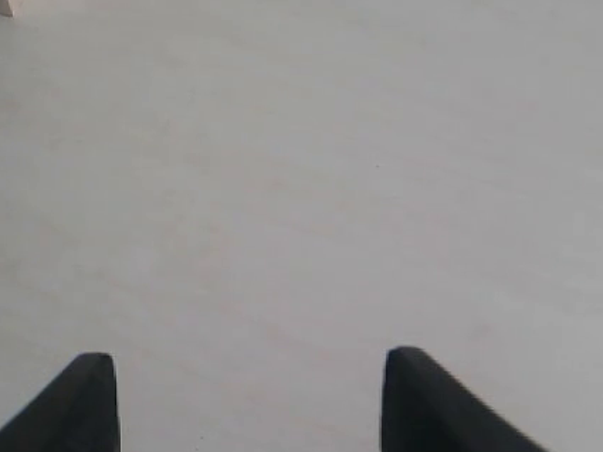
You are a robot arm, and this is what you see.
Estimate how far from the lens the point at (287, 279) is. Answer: Relative to the camera, the point at (287, 279) sits at a depth of 35.2 cm.
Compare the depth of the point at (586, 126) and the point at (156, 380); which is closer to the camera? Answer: Looking at the point at (586, 126) and the point at (156, 380), what sits nearer the lens is the point at (156, 380).
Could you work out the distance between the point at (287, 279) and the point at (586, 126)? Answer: Measured in 3D, the distance from the point at (287, 279) to the point at (586, 126) is 19.5 cm.
